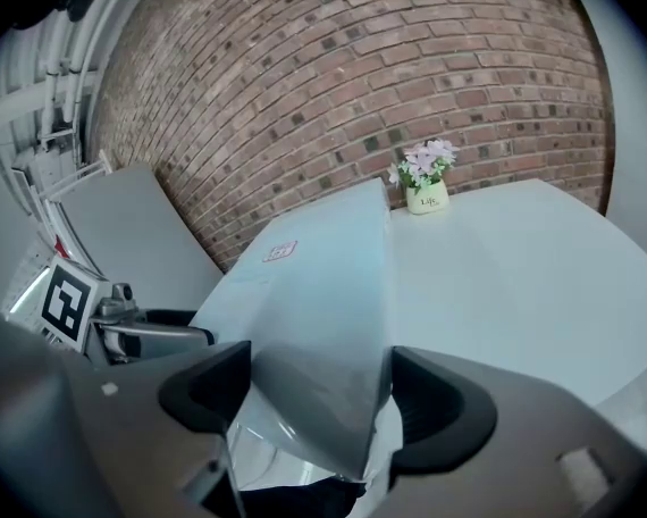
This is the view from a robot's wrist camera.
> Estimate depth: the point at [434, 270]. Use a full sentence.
The z-distance from the camera to the point at [434, 270] is 290 millimeters.
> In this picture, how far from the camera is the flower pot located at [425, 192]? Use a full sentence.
The depth of the flower pot located at [425, 192] is 409 millimeters.
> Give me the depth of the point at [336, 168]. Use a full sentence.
The range from the camera to the point at [336, 168] is 536 millimeters.
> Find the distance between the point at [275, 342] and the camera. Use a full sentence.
By my estimate, the point at [275, 342] is 93 millimeters from the camera.
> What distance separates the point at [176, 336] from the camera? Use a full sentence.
The point at [176, 336] has a depth from the camera of 107 millimeters.
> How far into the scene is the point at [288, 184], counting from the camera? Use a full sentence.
The depth of the point at [288, 184] is 604 millimeters.
